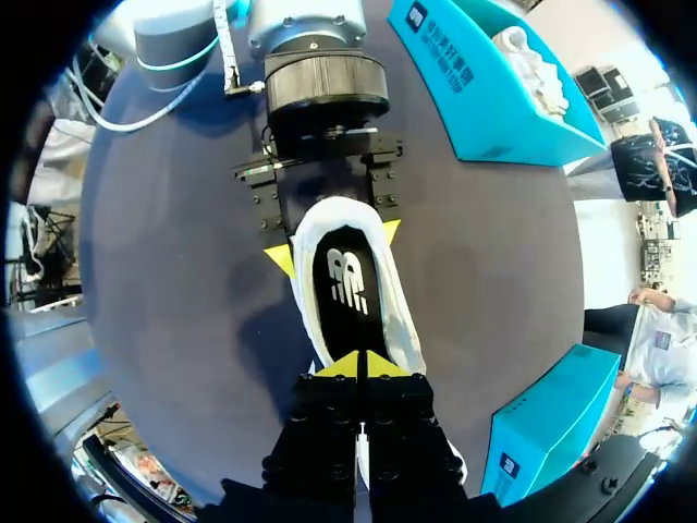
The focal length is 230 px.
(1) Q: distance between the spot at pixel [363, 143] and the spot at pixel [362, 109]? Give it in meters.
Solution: 0.061 meters.
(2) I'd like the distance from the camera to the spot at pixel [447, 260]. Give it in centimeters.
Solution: 26.3 centimeters.
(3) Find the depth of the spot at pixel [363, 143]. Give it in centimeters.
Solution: 15.2 centimeters.
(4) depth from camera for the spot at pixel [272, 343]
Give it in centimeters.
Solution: 22.4 centimeters.
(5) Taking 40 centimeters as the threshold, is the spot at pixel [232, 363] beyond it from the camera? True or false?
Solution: False.
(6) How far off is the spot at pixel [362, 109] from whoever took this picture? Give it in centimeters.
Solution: 9.3 centimeters.
